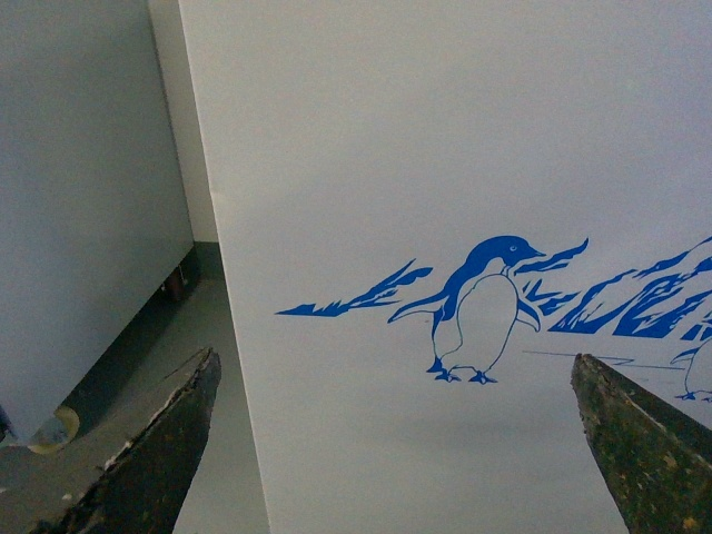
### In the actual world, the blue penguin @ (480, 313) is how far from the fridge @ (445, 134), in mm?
129 mm

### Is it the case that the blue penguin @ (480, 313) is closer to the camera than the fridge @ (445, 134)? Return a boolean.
false

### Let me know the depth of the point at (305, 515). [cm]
47 cm

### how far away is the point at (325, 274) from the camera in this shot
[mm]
310 mm

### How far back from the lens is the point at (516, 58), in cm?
23 cm

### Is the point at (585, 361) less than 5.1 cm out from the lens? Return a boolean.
false

